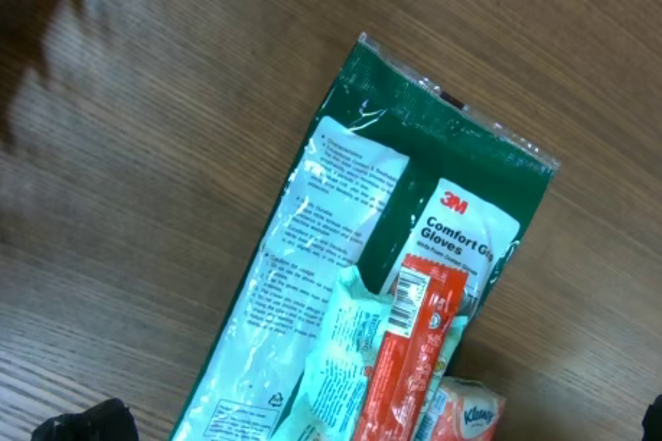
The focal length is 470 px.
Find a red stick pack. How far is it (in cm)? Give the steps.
Location: (430, 281)
Endpoints: (374, 370), (426, 387)
Size in pixels = √((426 − 374)² + (387 − 370)²) = 55 px
Physical size ≈ 2.7 cm
Depth = focal length × physical size / size in pixels = 470 × 2.7 / 55 = 23.1 cm
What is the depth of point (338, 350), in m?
0.235
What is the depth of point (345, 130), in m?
0.244
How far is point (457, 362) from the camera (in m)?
0.295
